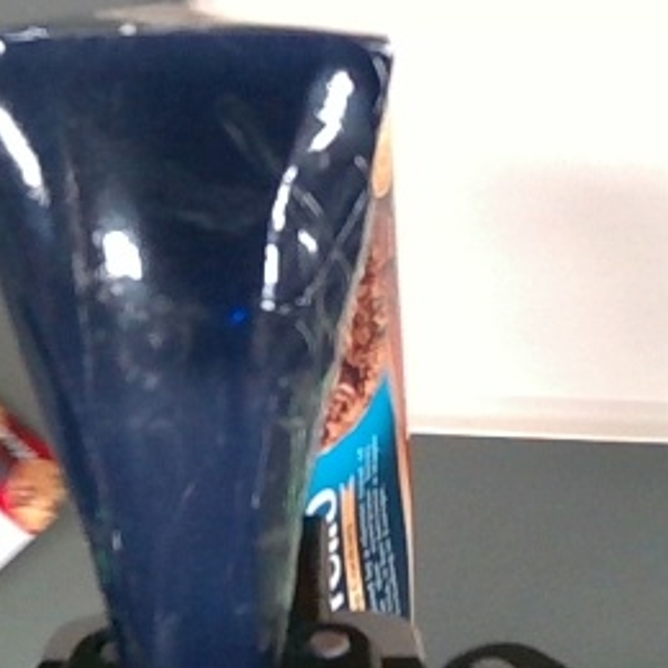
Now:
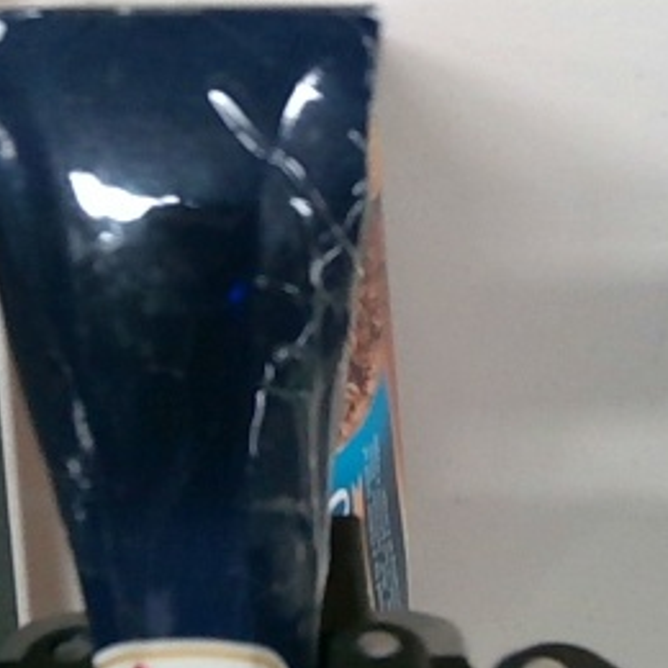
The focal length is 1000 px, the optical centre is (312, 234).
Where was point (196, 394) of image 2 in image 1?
moved
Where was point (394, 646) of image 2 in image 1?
on the gripper
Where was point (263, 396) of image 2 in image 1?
moved
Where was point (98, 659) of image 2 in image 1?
on the gripper
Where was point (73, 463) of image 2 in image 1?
on the gripper
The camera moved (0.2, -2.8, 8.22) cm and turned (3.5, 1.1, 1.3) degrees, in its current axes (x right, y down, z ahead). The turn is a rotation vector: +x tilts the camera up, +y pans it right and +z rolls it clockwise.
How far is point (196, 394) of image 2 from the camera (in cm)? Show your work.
Same point in image 1: it moved, so can't triangulate
Depth by eye ~ 8.7 cm
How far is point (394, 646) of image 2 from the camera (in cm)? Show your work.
Same point in image 1: it moves with the camera, so can't triangulate
Depth by eye ~ 11.7 cm
